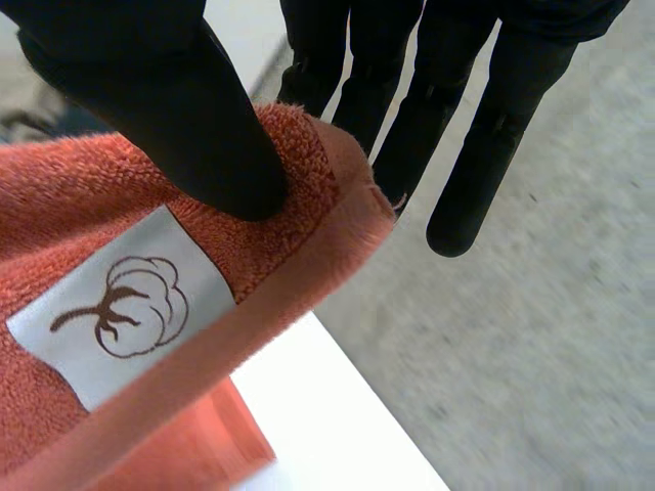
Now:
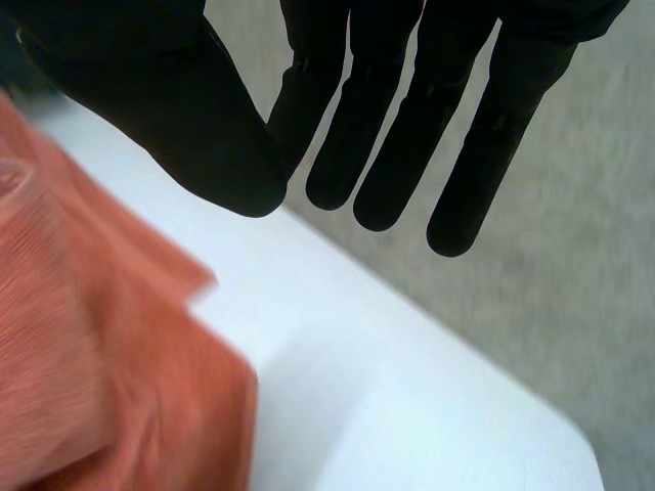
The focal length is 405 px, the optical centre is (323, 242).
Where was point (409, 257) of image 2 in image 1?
[457, 427]
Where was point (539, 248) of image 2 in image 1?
[606, 466]
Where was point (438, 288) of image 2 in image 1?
[482, 472]
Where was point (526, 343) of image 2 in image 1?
out of view
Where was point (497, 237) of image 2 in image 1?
[557, 438]
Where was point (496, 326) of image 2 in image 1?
out of view
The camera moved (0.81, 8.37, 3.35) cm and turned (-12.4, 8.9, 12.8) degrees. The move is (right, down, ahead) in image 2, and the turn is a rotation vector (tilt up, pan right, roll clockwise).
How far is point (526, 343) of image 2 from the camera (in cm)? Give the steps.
Match in image 1: out of view, so can't triangulate
Depth: about 63.5 cm
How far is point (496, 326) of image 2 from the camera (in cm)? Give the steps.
Match in image 1: out of view, so can't triangulate
Depth: about 64.9 cm
